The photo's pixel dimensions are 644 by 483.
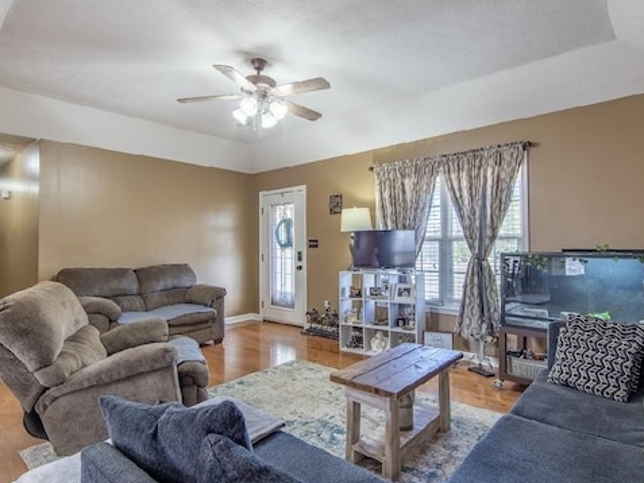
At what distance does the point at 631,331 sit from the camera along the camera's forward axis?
230cm

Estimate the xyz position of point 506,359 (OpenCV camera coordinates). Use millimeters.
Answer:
(1615, 1029, 3501)

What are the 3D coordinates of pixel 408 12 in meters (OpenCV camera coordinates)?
(0.58, -1.55, 2.60)

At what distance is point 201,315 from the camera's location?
15.5 feet

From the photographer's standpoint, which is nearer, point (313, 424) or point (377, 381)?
point (377, 381)

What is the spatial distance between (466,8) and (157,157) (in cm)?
427

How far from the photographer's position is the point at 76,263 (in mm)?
4605

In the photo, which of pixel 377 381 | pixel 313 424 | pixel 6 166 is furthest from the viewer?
pixel 6 166

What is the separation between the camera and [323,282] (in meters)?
5.61

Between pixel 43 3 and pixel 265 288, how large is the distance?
4.70m

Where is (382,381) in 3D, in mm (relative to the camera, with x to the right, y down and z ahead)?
(342, 790, 2252)

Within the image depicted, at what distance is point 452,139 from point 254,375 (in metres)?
3.26

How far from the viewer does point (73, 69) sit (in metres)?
3.39

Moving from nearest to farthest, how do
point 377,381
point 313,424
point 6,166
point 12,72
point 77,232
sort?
1. point 377,381
2. point 313,424
3. point 12,72
4. point 77,232
5. point 6,166

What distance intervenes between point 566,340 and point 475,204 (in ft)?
6.43

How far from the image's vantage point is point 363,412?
2976 millimetres

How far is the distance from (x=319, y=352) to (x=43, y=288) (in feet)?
9.65

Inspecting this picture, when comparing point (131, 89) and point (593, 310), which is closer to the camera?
point (593, 310)

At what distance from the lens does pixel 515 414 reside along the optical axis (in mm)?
2006

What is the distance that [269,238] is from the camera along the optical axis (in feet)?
21.0

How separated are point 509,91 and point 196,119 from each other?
11.7 ft

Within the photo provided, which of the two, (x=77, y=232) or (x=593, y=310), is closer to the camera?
(x=593, y=310)

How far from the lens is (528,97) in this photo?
3680 millimetres
